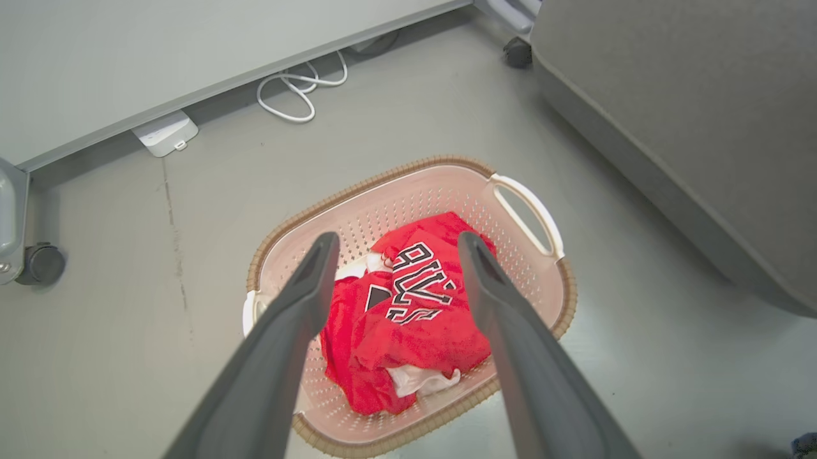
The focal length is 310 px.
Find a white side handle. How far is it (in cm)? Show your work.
Location: (500, 182)
Edges: (497, 174), (564, 255)
Apparent size = √((564 - 497)² + (255 - 174)²) = 105 px
Actual size ≈ 10.9 cm
Depth = focal length × actual size / apparent size = 310 × 10.9 / 105 = 32.2 cm
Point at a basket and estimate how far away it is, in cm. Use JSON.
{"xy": [443, 183], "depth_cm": 39.1}
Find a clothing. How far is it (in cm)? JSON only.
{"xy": [401, 322], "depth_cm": 32.9}
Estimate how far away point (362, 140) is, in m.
0.582
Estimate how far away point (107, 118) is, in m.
0.489
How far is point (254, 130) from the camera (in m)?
0.593
